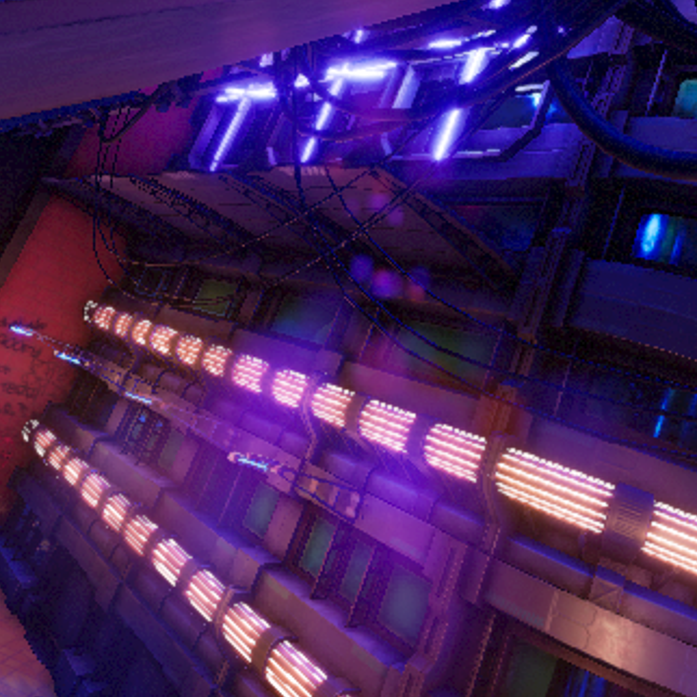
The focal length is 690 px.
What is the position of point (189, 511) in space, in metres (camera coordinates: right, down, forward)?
(-3.93, 3.90, 18.44)

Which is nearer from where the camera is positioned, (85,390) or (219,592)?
(219,592)

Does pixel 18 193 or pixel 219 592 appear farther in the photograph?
pixel 18 193

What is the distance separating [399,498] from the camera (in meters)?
14.1

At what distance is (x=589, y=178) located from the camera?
12609mm

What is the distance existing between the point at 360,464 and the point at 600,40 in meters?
10.3

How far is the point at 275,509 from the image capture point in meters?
16.7

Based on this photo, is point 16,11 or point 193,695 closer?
point 16,11

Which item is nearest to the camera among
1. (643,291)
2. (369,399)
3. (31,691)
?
(643,291)

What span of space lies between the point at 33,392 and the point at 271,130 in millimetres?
13319

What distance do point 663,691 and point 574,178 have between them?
333 inches

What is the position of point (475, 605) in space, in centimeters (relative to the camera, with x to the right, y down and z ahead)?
(205, 395, 1174)

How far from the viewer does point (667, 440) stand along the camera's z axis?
11.7 metres

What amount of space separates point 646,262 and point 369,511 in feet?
23.1

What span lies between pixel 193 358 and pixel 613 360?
11957 mm

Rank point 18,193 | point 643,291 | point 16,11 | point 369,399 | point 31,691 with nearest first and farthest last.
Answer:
point 16,11 → point 643,291 → point 369,399 → point 31,691 → point 18,193

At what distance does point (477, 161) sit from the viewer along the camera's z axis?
14751 mm

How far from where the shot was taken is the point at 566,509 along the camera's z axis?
428 inches

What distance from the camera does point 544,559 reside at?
11.6 m

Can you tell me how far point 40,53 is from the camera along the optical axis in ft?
4.32

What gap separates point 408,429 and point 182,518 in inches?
308

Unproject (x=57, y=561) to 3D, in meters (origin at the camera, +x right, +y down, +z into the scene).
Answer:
(-8.89, 6.29, 23.13)

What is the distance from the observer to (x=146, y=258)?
88.5ft
